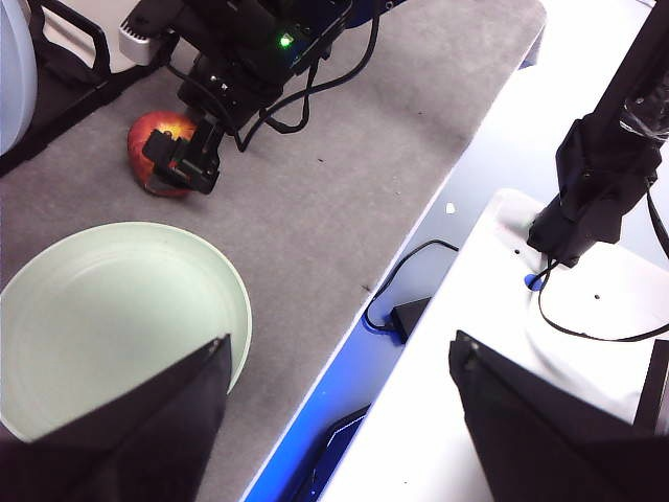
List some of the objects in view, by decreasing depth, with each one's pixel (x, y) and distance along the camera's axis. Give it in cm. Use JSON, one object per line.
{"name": "black dish rack", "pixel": [69, 90], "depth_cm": 49.8}
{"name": "light green plate", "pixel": [98, 313], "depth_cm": 40.7}

